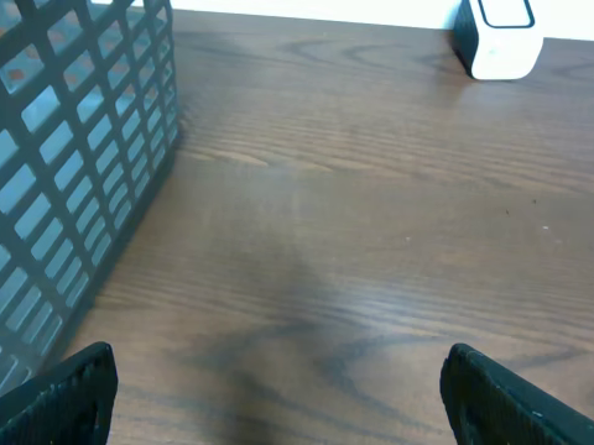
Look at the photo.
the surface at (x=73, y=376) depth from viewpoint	7.5 cm
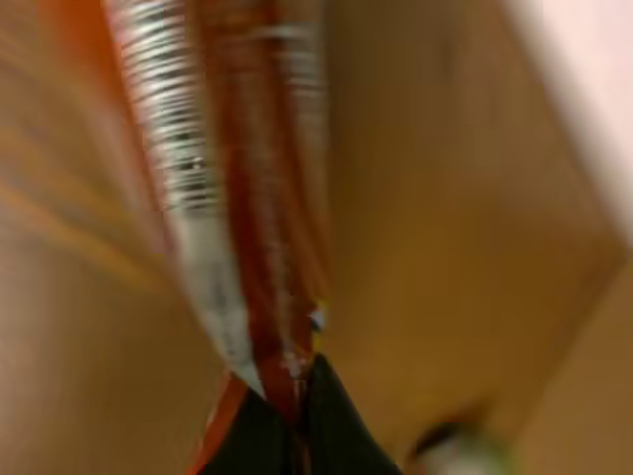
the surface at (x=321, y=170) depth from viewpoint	30.1 cm
